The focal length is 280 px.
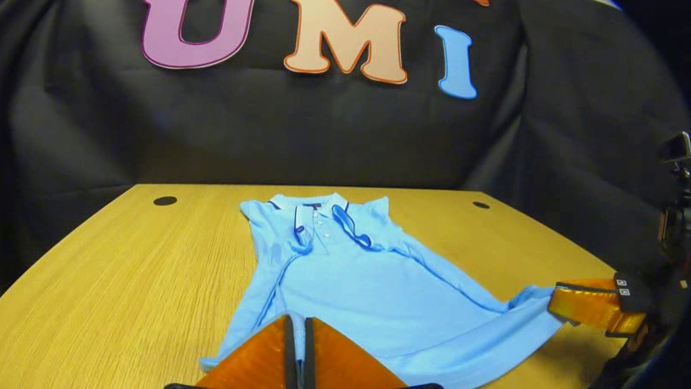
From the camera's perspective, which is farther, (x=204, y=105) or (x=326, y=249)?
(x=204, y=105)

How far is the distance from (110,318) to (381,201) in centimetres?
49.7

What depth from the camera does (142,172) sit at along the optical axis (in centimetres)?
55.3

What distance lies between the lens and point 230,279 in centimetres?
28.6

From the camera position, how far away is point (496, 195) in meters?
0.793

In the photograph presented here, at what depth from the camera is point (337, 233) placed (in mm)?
441

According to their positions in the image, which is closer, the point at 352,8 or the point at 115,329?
the point at 115,329

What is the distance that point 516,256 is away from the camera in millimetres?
421

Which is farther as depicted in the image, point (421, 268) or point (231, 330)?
point (421, 268)

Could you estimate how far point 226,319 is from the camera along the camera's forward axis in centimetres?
22.2

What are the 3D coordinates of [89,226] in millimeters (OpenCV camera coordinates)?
(-466, 58, 332)

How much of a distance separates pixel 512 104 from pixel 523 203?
0.364 m

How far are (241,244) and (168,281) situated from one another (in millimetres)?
133

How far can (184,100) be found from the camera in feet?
1.740

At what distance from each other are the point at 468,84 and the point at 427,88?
0.572 feet

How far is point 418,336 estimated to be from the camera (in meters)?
0.230

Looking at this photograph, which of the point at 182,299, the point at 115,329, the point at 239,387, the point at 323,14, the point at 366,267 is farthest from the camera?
the point at 323,14

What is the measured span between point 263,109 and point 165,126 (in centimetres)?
24.8

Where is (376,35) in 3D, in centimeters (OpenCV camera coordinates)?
(10.5, -48.6, 61.4)

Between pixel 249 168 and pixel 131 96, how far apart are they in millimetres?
384

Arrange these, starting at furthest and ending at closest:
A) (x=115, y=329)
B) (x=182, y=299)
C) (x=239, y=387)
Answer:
(x=182, y=299), (x=115, y=329), (x=239, y=387)

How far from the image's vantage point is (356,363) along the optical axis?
3.58 inches

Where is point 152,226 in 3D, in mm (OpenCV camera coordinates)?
(-334, 59, 384)
